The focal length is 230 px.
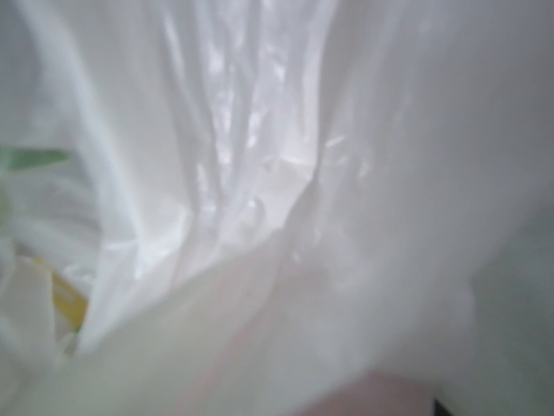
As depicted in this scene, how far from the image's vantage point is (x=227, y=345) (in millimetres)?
189

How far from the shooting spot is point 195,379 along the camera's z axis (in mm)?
187

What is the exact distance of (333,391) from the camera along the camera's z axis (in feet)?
0.50

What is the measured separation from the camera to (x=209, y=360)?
190mm

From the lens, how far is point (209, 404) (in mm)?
60

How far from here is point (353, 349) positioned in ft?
0.54

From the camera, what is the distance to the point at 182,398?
18.4 cm

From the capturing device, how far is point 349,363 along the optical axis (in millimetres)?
69
